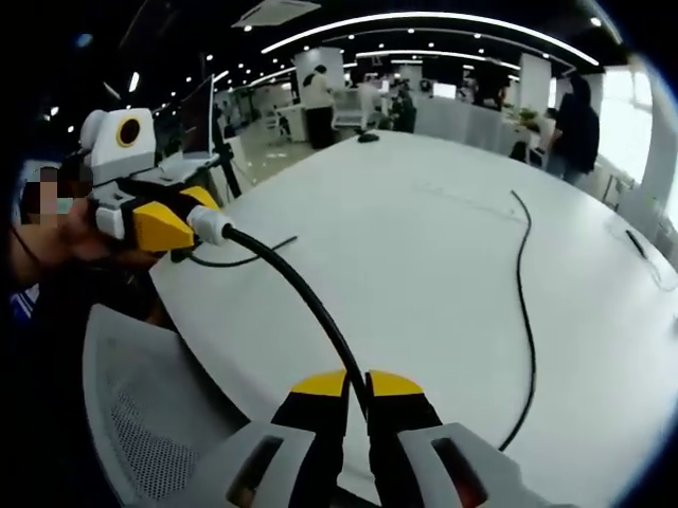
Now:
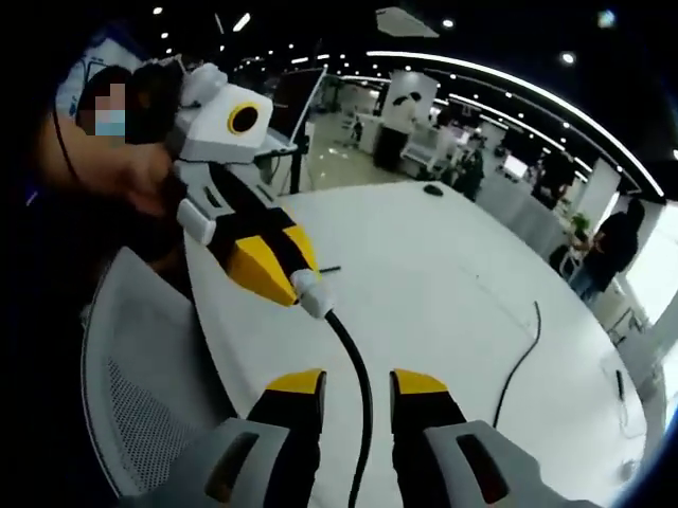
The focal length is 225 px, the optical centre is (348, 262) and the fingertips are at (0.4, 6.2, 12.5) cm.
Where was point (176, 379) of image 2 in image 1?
[181, 407]
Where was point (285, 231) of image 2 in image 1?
[182, 192]
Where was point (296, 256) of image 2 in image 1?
[191, 203]
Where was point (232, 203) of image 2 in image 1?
[133, 193]
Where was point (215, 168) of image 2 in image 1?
[121, 181]
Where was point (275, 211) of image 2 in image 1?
[174, 185]
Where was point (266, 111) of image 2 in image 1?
[147, 121]
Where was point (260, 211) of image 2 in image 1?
[157, 190]
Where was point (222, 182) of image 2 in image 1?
[126, 185]
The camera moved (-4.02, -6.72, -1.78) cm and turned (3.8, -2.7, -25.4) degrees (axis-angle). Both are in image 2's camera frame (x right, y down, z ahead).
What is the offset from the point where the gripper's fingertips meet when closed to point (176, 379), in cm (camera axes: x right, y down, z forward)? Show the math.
Match in image 1: (181, 407)
Lens distortion: too large to triangulate
Depth by eye ≈ 18.9 cm
Right of the camera ≈ -21.6 cm
Down from the camera ≈ 14.7 cm
Offset = (right, down, depth) − fingertips = (-21.6, 14.7, 18.9) − (0.4, 6.2, 12.5) = (-22.0, 8.5, 6.4) cm
Between the fingers? no
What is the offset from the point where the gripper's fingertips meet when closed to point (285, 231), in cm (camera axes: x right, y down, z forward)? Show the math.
Match in image 1: (182, 192)
Lens distortion: too large to triangulate
Depth by eye ≈ 15.0 cm
Right of the camera ≈ -4.4 cm
Down from the camera ≈ -2.1 cm
Offset = (right, down, depth) − fingertips = (-4.4, -2.1, 15.0) − (0.4, 6.2, 12.5) = (-4.8, -8.3, 2.5) cm
Between the fingers? no
